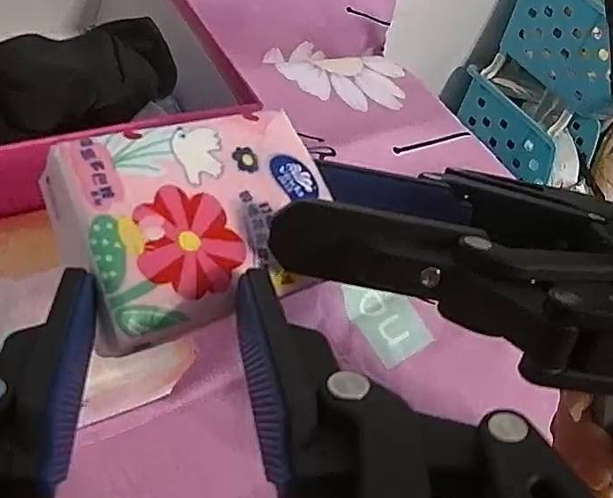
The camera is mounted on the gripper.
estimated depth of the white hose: Not in the image
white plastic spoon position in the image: Not in this picture
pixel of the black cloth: (56,89)
